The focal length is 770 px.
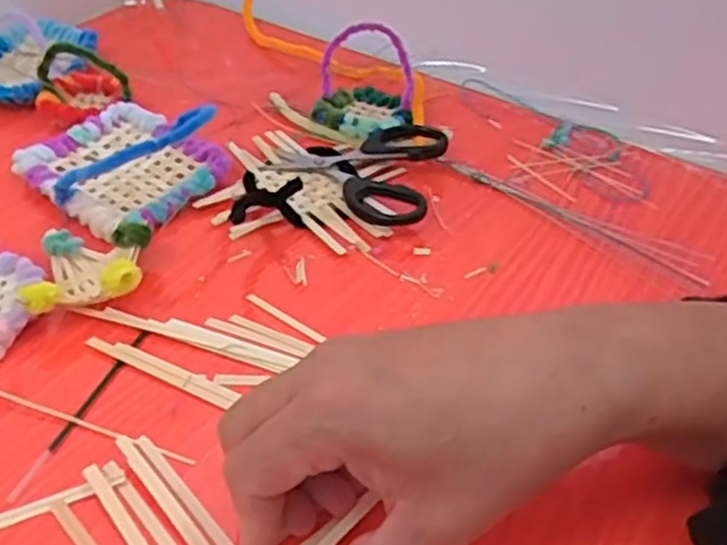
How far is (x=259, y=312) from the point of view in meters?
0.375

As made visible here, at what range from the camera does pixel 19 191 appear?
1.464ft

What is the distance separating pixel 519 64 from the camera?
1.701 feet

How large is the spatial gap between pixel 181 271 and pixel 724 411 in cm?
26.5

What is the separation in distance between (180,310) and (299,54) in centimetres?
26.7

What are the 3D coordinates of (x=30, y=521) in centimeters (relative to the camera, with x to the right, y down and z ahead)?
(-12.6, 9.4, 28.8)

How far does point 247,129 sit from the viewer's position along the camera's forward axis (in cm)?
49.3

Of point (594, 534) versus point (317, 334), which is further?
point (317, 334)

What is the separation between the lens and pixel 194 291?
385 millimetres

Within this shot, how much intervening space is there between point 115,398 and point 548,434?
19.3 cm

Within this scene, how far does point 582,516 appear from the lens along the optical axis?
0.298 m

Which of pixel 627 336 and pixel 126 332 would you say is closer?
pixel 627 336

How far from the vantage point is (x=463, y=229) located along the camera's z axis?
430mm

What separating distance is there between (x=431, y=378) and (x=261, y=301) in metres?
0.161

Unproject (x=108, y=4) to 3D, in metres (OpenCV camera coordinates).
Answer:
(-0.216, -0.227, 0.649)

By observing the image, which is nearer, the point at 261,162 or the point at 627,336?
the point at 627,336

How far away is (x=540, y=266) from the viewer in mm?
412

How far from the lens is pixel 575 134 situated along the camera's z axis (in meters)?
0.506

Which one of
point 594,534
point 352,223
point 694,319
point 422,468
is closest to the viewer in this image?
point 422,468

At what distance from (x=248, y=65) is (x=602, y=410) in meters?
0.445

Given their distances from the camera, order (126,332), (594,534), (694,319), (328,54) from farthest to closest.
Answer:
1. (328,54)
2. (126,332)
3. (594,534)
4. (694,319)

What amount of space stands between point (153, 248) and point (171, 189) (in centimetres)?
4.2

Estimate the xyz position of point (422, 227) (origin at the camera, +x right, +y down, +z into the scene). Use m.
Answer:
(0.033, -0.025, 0.429)
